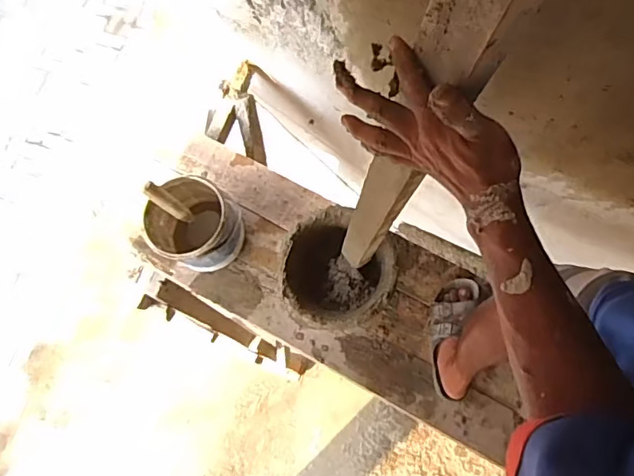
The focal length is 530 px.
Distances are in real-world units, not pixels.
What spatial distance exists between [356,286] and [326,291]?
0.081 metres

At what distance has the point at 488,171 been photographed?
38.9 centimetres

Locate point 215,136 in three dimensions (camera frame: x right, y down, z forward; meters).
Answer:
(-0.271, -0.276, 1.437)

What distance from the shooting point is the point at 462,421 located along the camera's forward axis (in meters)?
1.166

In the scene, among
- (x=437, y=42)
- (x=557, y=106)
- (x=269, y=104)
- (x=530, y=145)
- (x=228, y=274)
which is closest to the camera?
(x=437, y=42)

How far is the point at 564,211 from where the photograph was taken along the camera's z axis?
141.7 cm

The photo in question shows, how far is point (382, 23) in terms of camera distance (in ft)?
3.193

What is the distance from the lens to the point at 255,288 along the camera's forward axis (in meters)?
1.295

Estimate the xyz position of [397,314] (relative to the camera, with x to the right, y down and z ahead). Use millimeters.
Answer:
(189, 178, 1242)

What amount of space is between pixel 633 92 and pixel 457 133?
0.625m

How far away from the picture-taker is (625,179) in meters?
1.103

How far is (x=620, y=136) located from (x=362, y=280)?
60.1 cm

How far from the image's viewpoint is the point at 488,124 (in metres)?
0.375

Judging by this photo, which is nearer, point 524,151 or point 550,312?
point 550,312

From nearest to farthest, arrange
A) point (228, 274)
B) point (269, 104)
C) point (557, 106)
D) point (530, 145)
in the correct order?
point (557, 106) → point (530, 145) → point (228, 274) → point (269, 104)

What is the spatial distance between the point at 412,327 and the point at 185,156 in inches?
27.81

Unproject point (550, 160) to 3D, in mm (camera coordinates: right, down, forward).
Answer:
(545, -181, 1184)

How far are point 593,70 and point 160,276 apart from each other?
3.568 ft

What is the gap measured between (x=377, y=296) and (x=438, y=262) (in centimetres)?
21.9

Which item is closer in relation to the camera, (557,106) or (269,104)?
(557,106)

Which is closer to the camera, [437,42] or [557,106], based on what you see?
[437,42]

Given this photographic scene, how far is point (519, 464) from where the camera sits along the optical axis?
340 millimetres

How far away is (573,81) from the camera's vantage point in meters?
0.867
